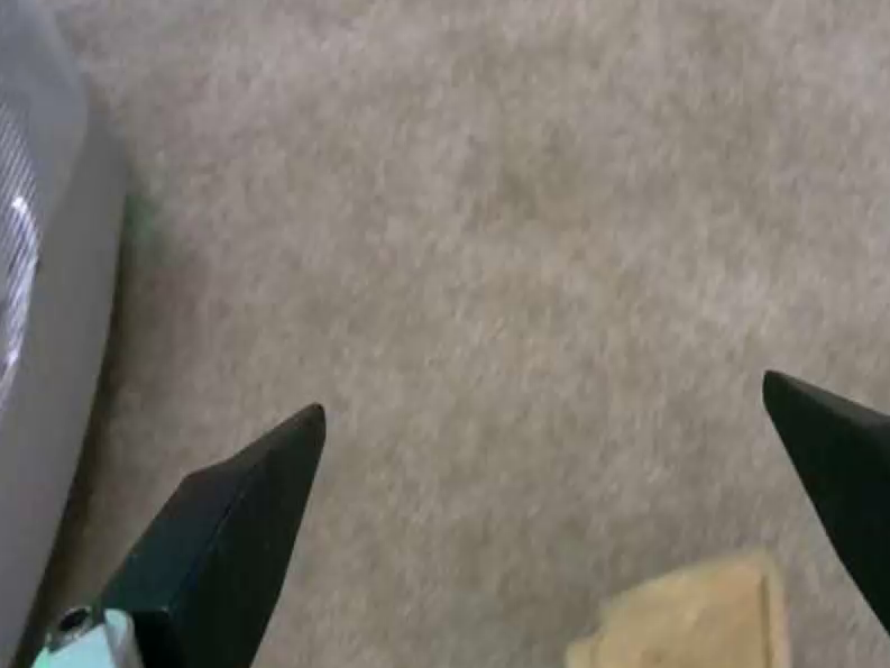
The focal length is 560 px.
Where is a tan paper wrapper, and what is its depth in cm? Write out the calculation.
Position in the image: (684, 652)
Endpoints: (564, 661), (789, 640)
Apparent size = sqrt((789 - 564)^2 + (661 - 640)^2) = 226 px
True size: about 7.5 cm
Depth = focal length * true size / apparent size = 560 * 7.5 / 226 = 18.6 cm
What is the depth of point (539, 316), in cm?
26.4
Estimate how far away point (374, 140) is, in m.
0.317
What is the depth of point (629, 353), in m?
0.253
